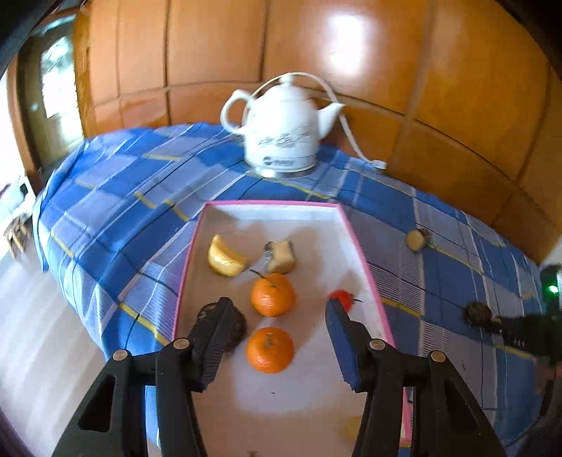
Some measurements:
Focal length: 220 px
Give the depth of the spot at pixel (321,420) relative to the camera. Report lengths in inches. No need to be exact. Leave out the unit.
5
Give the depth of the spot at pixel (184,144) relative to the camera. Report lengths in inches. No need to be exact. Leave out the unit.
20
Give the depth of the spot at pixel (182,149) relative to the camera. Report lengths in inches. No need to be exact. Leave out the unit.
19
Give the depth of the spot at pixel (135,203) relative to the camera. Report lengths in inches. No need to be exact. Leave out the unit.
12
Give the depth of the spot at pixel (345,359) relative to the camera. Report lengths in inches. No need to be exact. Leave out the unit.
3
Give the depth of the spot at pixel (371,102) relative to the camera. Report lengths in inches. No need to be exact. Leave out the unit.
16
